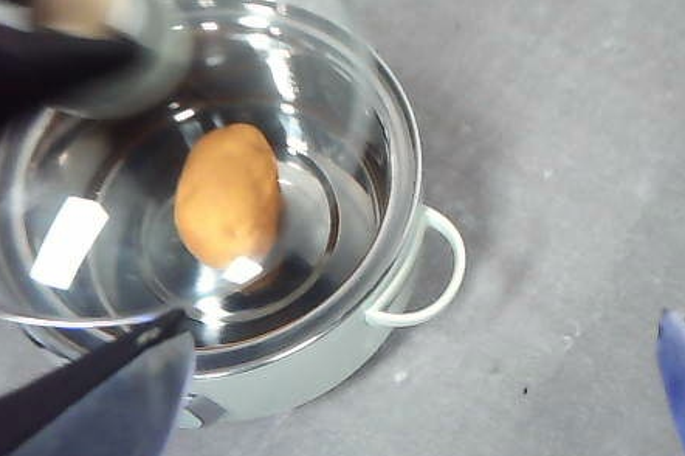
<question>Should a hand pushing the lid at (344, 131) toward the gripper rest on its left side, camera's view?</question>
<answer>yes</answer>
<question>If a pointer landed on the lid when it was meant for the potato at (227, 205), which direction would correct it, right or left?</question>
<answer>left</answer>
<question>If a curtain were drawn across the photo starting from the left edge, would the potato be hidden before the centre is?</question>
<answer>yes</answer>
